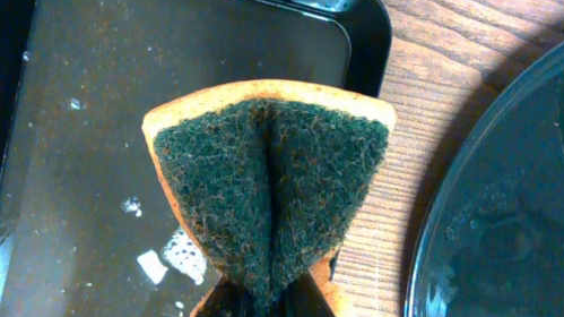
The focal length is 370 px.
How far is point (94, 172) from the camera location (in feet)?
0.647

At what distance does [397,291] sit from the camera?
0.769 feet

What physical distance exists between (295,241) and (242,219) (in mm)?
12

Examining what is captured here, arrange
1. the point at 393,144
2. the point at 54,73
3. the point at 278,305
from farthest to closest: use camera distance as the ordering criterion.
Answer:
the point at 393,144
the point at 54,73
the point at 278,305

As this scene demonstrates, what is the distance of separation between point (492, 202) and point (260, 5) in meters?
0.182

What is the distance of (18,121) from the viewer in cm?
18.8

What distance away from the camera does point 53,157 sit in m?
0.193

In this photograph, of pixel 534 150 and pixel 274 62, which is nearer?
pixel 274 62

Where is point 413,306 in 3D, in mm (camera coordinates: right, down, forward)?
(77, 87, 224)

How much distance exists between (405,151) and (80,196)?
18.8cm

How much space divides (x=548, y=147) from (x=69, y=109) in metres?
0.283

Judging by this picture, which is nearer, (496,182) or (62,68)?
(62,68)

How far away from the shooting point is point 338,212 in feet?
0.259

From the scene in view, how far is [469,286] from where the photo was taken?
0.773 feet

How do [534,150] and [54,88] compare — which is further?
[534,150]

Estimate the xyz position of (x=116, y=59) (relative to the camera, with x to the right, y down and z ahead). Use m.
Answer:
(-0.089, -0.053, 0.192)

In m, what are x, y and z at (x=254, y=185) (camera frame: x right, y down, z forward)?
(-0.006, 0.006, 0.079)

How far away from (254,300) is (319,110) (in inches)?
1.63

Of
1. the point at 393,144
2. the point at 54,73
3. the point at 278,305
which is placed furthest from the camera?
the point at 393,144

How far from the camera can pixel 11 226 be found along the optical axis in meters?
0.194

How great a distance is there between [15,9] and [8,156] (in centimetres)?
7.6

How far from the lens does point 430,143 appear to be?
22.5 centimetres

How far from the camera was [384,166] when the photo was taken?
8.79 inches
